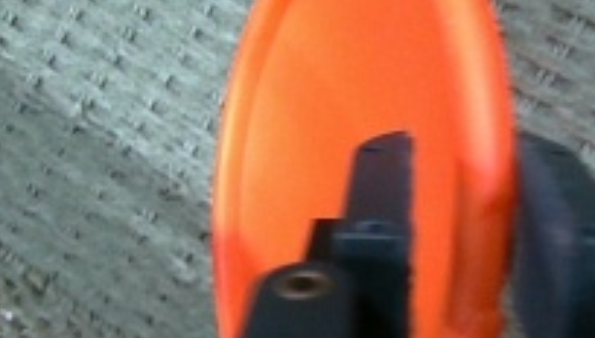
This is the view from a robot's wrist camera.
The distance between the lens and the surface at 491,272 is 8.7 centimetres.
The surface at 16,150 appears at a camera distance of 27.2 centimetres.
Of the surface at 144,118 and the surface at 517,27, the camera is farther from the surface at 144,118.
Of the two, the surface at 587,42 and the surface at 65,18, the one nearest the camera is the surface at 587,42.
